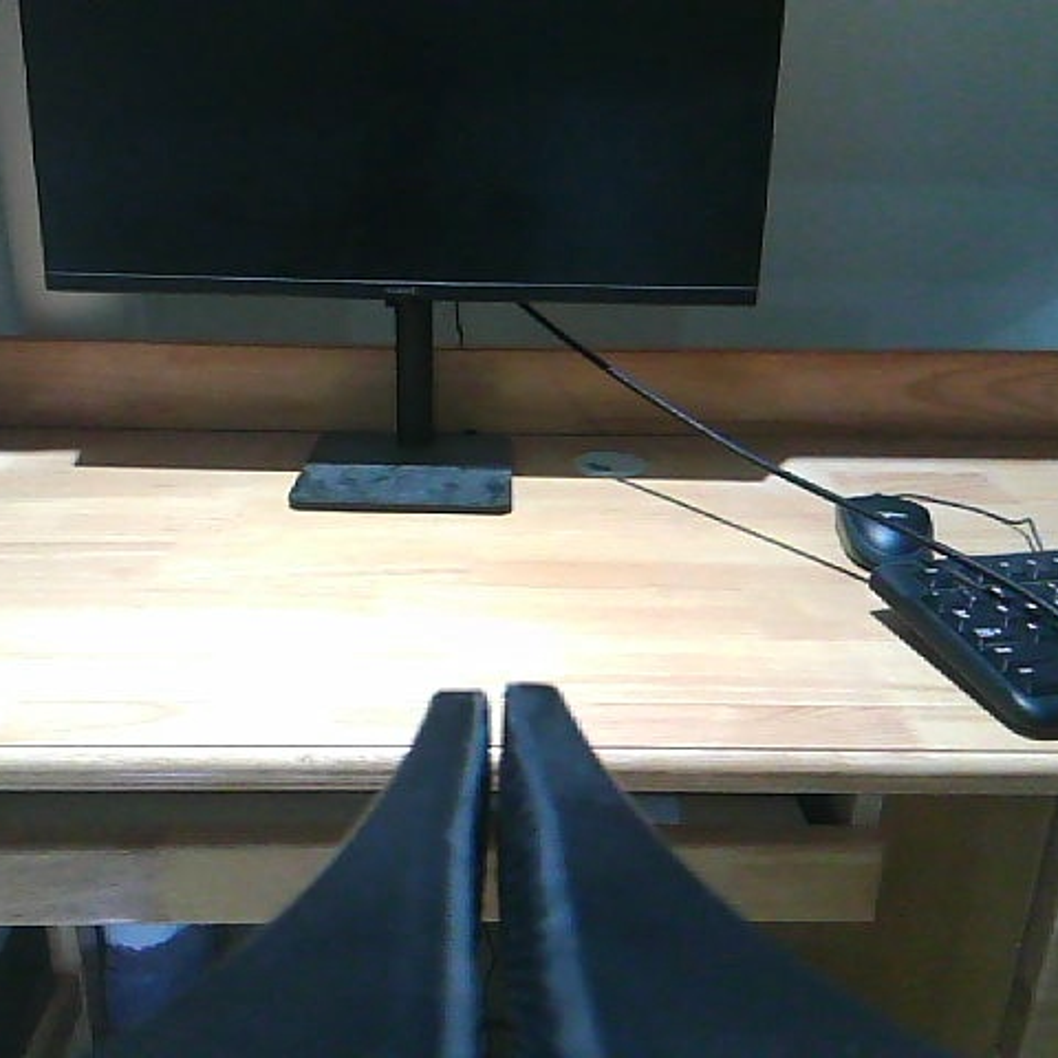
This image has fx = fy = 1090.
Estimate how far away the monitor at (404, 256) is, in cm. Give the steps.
Actual size ≈ 54.5 cm
Opposite edges: (42, 256), (761, 256)
Size in the image = 761 - 42 = 719 px
Distance = focal length · actual size / size in the image = 1090 · 54.5 / 719 = 82.6 cm
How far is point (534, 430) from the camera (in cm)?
101.9
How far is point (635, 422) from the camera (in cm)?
102.2
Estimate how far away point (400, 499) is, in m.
0.84
